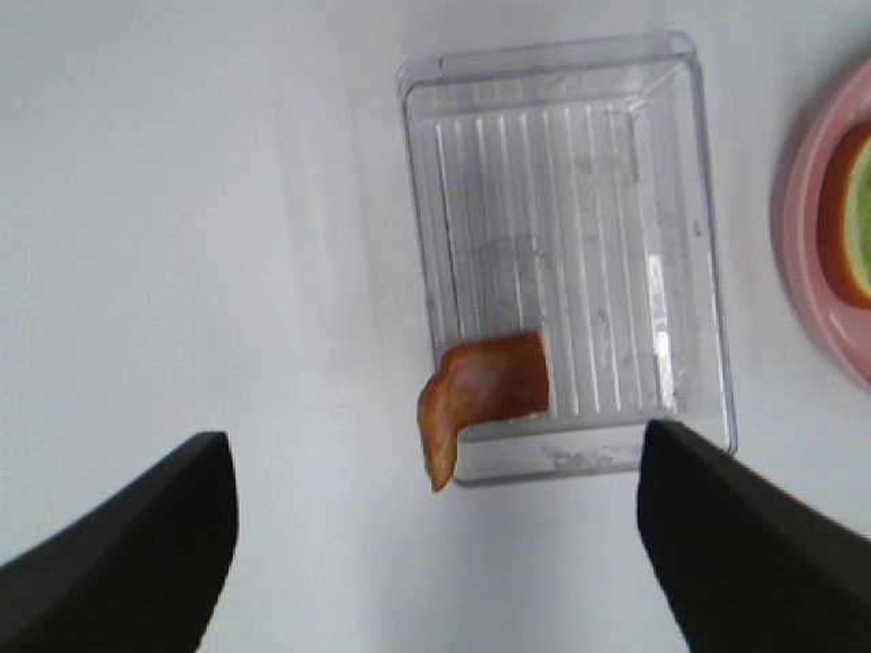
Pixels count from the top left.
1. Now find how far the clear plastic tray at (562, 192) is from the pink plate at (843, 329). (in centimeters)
15.9 cm.
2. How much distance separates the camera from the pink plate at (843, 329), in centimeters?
34.6 cm.
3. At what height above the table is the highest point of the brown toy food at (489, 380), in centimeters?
8.1 cm.
